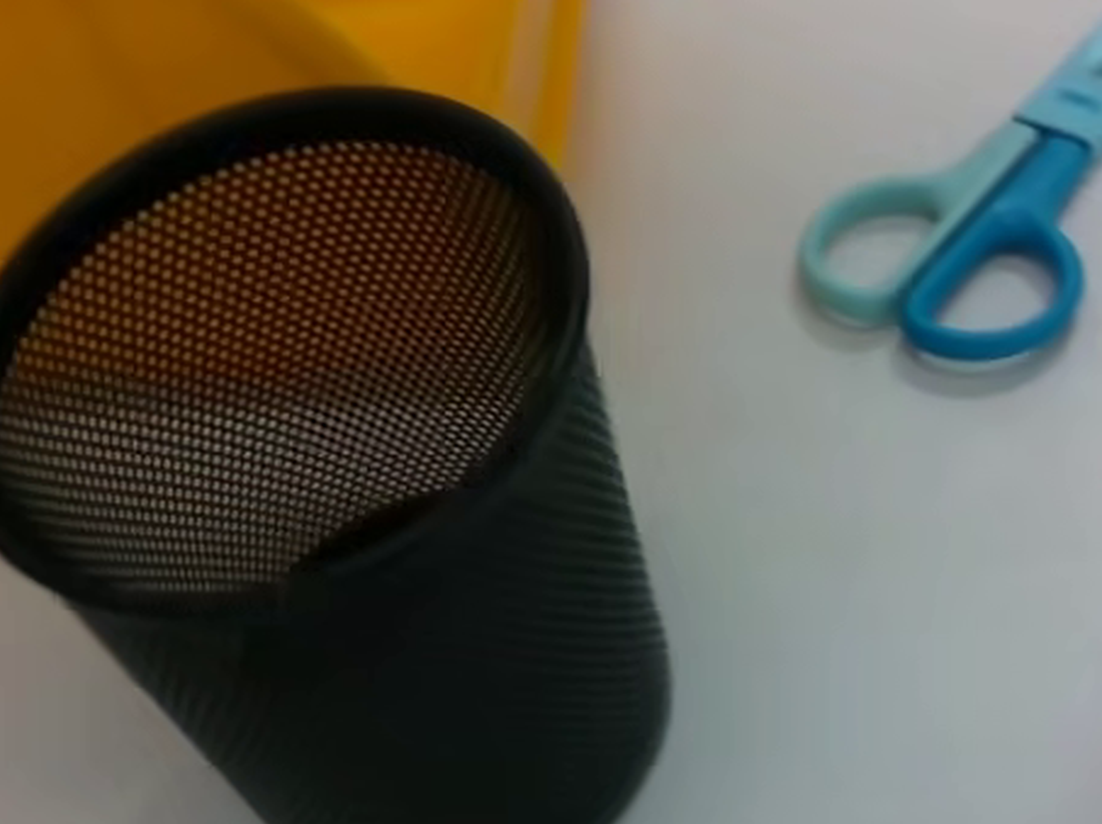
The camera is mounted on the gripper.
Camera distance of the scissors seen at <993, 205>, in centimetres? Looks like 28.4 cm.
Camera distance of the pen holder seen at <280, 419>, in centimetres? Looks like 25.0 cm.
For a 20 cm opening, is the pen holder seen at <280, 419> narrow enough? yes
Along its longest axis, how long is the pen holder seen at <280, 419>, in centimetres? About 12.4 cm.
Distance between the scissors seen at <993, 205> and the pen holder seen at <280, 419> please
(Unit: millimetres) That's roughly 143 mm.
